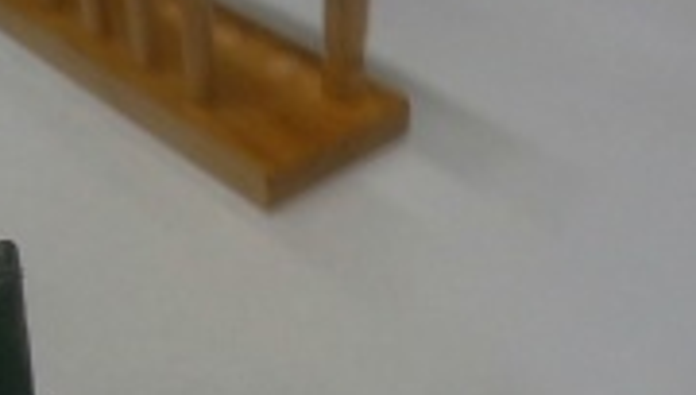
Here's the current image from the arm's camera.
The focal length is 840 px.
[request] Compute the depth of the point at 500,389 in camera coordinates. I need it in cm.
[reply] 20.9 centimetres
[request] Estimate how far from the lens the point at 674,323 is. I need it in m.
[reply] 0.232 metres
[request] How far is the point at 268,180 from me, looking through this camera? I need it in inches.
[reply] 9.9 inches
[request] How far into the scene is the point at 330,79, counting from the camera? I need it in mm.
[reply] 280 millimetres
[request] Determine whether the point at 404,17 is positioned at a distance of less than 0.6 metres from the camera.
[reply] Yes
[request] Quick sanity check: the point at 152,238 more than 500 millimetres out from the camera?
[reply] No
